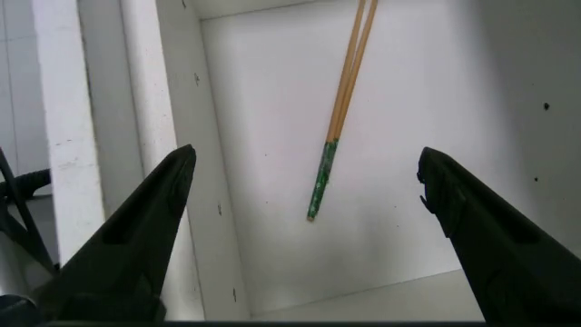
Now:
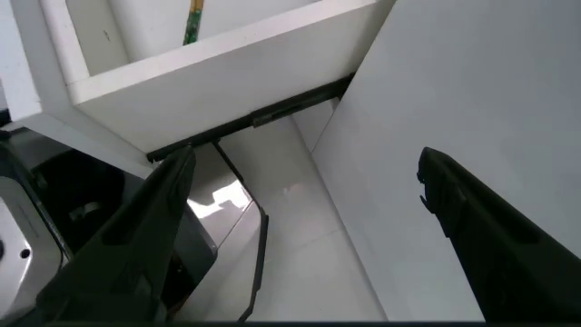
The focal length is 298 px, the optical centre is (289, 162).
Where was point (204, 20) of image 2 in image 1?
[339, 158]
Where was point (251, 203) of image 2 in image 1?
out of view
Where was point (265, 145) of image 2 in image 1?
hidden
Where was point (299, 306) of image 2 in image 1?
out of view
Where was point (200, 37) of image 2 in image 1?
[329, 183]
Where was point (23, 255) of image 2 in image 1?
out of view
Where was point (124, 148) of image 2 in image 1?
out of view
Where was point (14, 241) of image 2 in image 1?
out of view
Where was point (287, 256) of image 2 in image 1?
out of view
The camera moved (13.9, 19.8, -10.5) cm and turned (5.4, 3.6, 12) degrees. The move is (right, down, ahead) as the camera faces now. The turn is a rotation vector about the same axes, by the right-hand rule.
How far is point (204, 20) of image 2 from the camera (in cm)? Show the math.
Match in image 1: (339, 158)
Lens distortion: small
Corrected for the turn = (339, 158) rotated by (-5.4, -3.6, -12) degrees = (321, 178)
Shift in y = 178 - 20 = 158 px
Pixels from centre = 178 - 162 = 16 px
Depth = (focal length * move down - pixels from centre * move ahead) / shift = (298 * 19.8 - 16 * (-10.5)) / 158 = (5900.4 - (-168)) / 158 = 6068.4 / 158 = 38.4 cm
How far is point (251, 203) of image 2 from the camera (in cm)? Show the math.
Match in image 1: out of view, so can't triangulate
Estimated depth: about 47.1 cm
